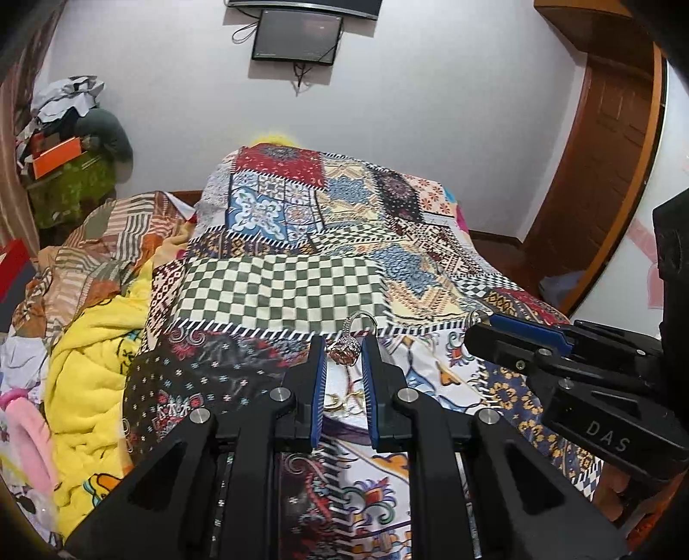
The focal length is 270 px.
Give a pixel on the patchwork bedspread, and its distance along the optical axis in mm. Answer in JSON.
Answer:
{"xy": [279, 297], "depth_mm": 297}

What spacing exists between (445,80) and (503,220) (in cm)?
128.9

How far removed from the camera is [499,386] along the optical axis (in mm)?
276

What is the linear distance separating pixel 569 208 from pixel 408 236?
1.723 m

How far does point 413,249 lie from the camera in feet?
1.500

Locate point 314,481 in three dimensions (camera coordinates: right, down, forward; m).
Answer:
(-0.025, 0.158, 0.159)

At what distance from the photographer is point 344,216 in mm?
586

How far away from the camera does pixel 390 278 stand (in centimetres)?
33.5

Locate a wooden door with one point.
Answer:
(603, 172)

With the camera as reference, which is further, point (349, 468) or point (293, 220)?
point (293, 220)

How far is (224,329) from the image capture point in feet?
0.813

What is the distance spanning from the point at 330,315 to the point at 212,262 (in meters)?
0.162

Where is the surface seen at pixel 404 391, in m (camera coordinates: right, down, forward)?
(0.019, 0.037, 0.080)

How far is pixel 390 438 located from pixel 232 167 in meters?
0.650

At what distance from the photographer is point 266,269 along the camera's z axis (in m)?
0.323

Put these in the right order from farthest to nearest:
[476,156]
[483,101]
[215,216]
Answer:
[476,156]
[483,101]
[215,216]

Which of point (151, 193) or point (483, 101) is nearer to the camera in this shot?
point (151, 193)

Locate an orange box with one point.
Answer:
(55, 157)

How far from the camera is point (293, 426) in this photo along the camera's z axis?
0.227 ft

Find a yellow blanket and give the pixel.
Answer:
[99, 379]

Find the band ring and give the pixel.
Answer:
(475, 318)

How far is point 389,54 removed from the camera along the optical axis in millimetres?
1001
